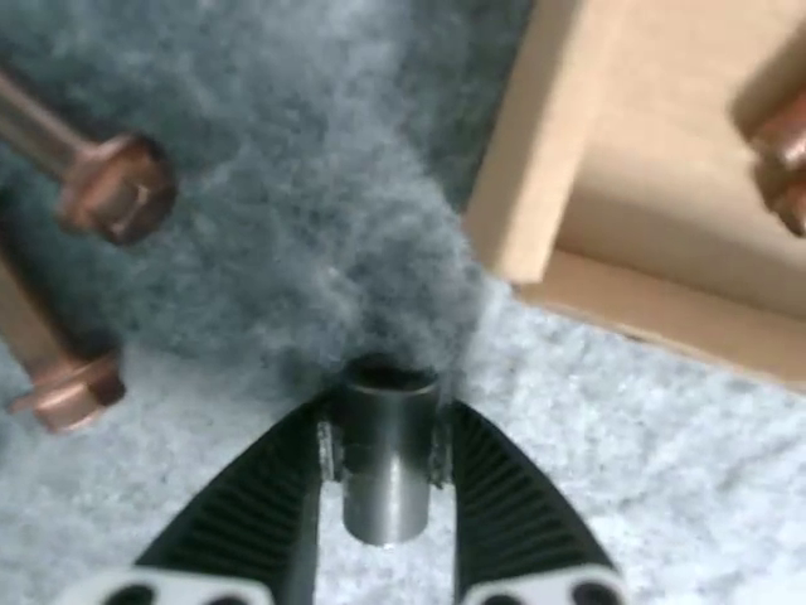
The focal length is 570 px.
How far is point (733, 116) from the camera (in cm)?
9.6
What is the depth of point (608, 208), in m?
0.10
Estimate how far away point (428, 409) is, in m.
0.10
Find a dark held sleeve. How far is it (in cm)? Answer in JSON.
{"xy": [382, 493], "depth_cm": 10.5}
